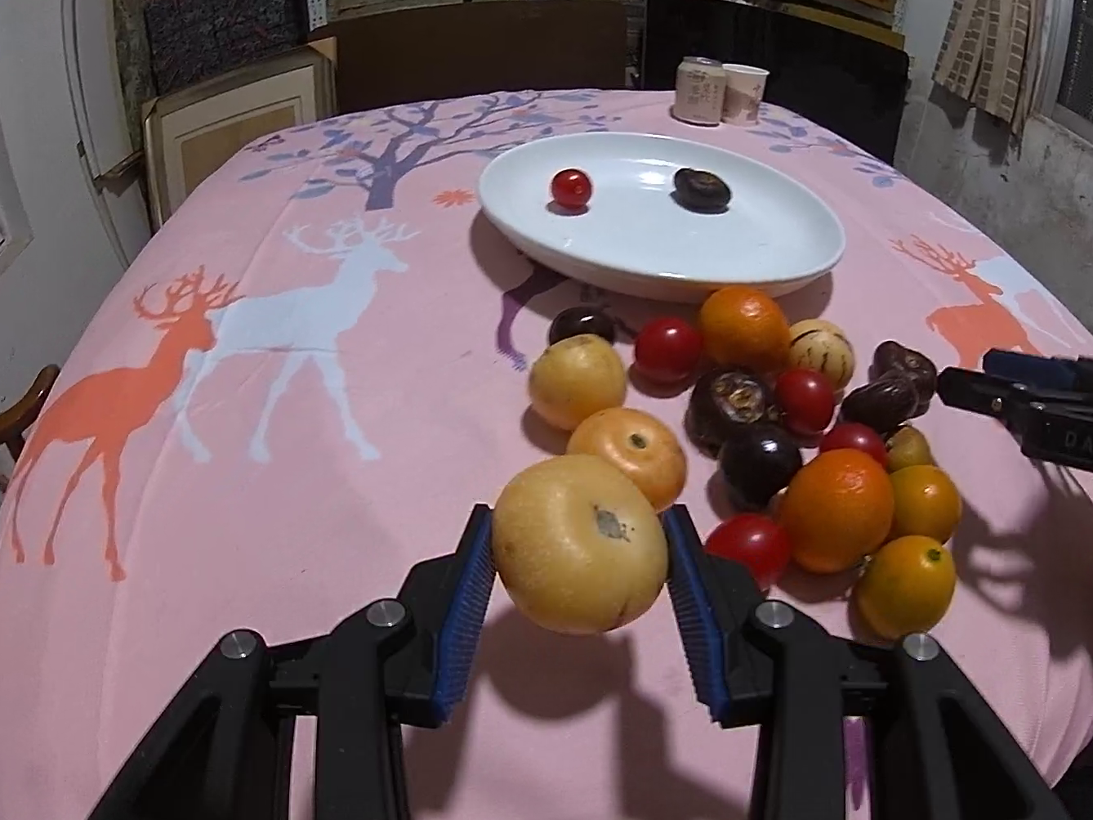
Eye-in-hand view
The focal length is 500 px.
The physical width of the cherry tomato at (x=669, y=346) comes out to 3.1 centimetres.
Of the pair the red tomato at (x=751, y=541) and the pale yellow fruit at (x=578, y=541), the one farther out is the red tomato.
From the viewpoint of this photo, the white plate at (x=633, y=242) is 32.0 centimetres away.
